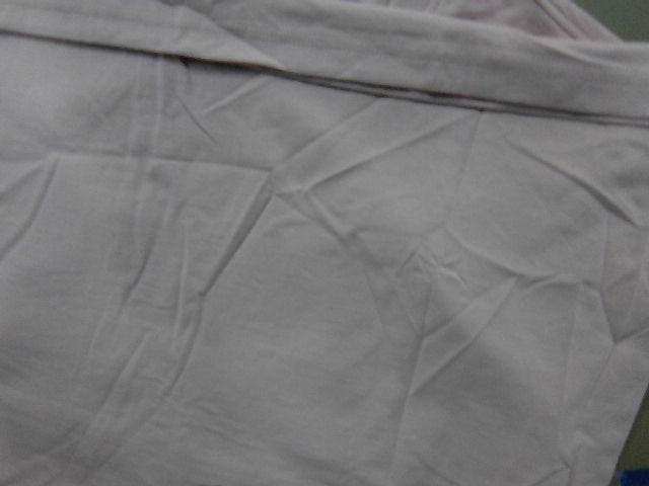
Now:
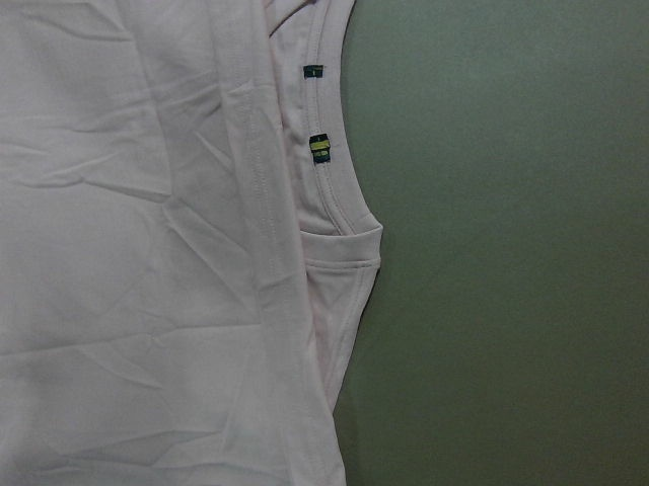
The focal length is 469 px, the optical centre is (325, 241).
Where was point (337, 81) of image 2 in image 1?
out of view
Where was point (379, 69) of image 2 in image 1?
out of view
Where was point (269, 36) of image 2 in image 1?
out of view
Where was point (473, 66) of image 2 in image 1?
out of view
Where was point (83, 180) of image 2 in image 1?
out of view
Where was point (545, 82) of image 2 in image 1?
out of view
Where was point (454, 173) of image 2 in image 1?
out of view
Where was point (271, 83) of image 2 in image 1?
out of view
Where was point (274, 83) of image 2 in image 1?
out of view
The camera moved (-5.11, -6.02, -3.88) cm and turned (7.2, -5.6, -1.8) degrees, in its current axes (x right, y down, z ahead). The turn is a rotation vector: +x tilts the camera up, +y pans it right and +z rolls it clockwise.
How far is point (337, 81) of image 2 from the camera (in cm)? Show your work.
In image 1: out of view, so can't triangulate
Estimated depth ≈ 29.6 cm
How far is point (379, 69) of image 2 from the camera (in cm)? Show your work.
In image 1: out of view, so can't triangulate
Estimated depth ≈ 29.1 cm
